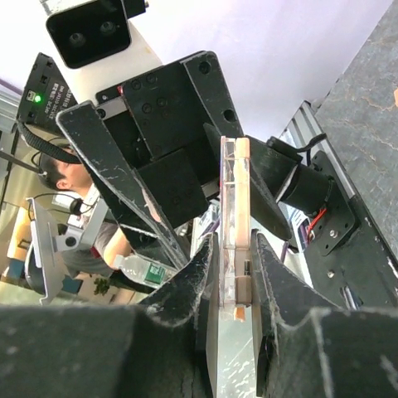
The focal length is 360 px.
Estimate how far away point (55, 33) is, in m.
0.188
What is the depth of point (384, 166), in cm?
44.5
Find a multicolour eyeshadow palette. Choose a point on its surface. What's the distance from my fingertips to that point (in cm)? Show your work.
Where the fingertips would meet: pixel (236, 240), depth ~ 15.0 cm
Multicolour eyeshadow palette: pixel (234, 191), depth ~ 14.2 cm
Forward = object depth - fingertip depth = 14.2 - 15.0 = -0.8 cm
Right of the fingertips ~ -0.1 cm
Down from the fingertips ~ -2.0 cm
Straight-line distance = sqrt(forward**2 + right**2 + down**2) = sqrt((-0.8)**2 + (-0.1)**2 + (-2.0)**2) = 2.2 cm
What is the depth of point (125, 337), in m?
0.031
